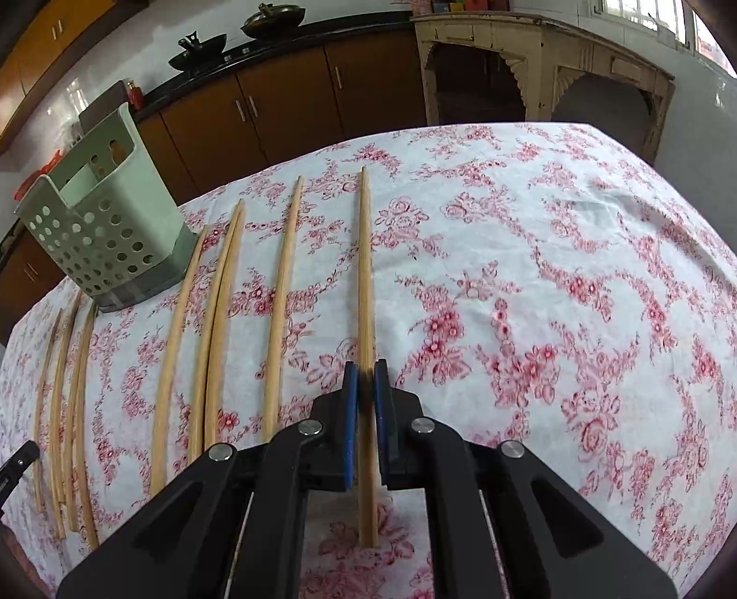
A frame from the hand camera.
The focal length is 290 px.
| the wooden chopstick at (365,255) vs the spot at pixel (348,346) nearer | The spot at pixel (348,346). |
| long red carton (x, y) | Not visible. |
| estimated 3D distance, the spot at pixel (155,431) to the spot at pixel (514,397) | 19 centimeters. |
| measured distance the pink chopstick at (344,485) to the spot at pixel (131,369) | Pink chopstick not found. |
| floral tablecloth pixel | (532,283) |
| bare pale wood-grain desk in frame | No. |
